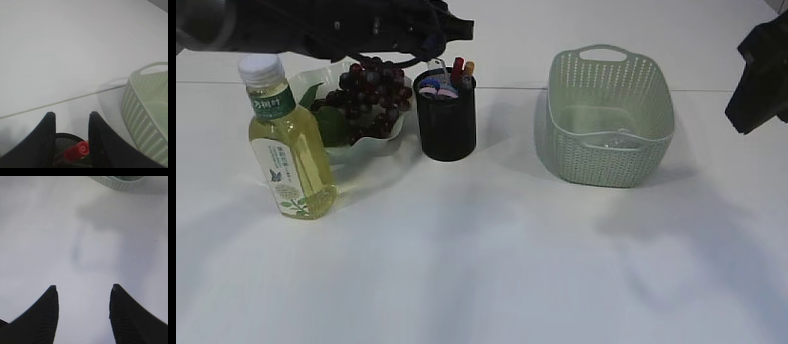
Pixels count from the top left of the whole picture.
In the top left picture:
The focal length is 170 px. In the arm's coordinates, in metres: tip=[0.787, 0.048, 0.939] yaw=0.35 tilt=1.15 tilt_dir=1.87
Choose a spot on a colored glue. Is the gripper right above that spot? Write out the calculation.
Colored glue: pixel (76, 151)
Where the gripper would land: (63, 162)
Gap right in the picture ≈ 0.011 m
Gap up in the picture ≈ 0.003 m
Picture right, in the arm's axes = (cos(yaw), sin(yaw)) = (cos(0.35), sin(0.35)) = (0.939, 0.343)
Picture up, in the arm's axes = (-sin(yaw), cos(yaw)) = (-0.343, 0.939)
Move = gap right × picture right + gap up × picture up = 0.011 × (0.939, 0.343) + 0.003 × (-0.343, 0.939) = (0.009, 0.007) m
Target = tip + move = (0.787, 0.048) + (0.009, 0.007) = (0.796, 0.055) m
Length of the move = √(0.009² + 0.007²) = 0.011 m
Lined up (within 0.02 m)? 0.011 < 0.02, so yes
